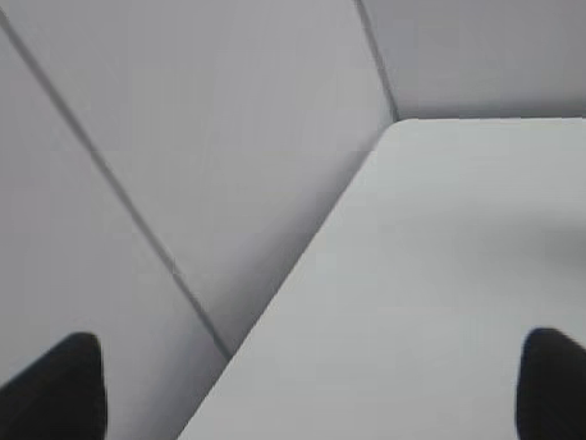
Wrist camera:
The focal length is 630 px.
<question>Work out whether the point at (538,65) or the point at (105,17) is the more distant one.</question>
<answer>the point at (538,65)</answer>
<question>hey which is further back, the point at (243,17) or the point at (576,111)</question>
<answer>the point at (576,111)</answer>
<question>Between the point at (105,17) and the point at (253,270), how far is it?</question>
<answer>280 mm</answer>
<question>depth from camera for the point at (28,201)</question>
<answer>438 mm</answer>
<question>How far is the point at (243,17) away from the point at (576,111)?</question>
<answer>382 mm</answer>
